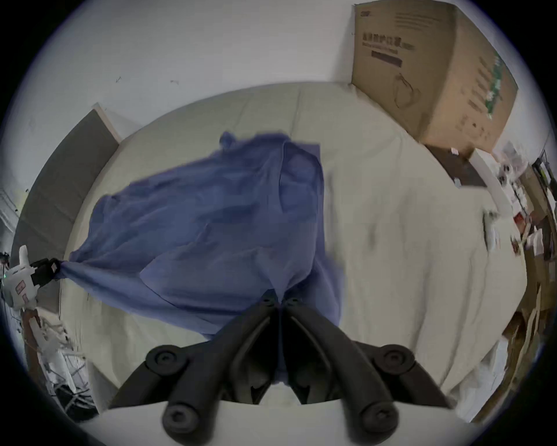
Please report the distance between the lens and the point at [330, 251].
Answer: 21.2 centimeters
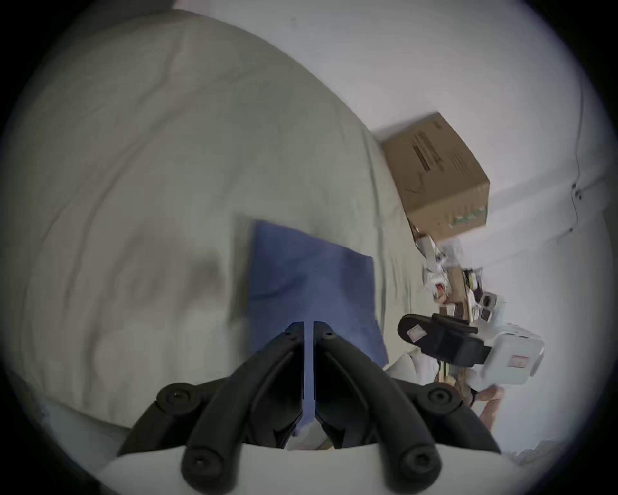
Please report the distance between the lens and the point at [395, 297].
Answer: 41.7 centimeters
